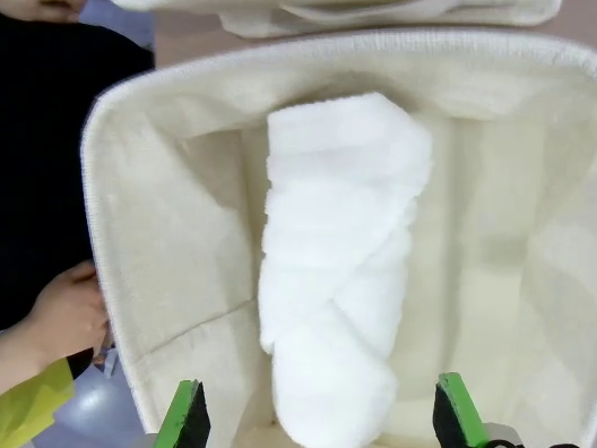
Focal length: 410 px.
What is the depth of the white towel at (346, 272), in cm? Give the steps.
Physical size ≈ 8.0 cm
Edges: (260, 267), (408, 276)
Apparent size = sqrt((408 - 260)^2 + (276 - 267)^2) = 148 px
Distance = focal length * physical size / apparent size = 410 * 8.0 / 148 = 22.2 cm
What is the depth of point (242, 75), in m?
0.132
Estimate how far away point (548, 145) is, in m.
0.198
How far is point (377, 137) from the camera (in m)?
0.171
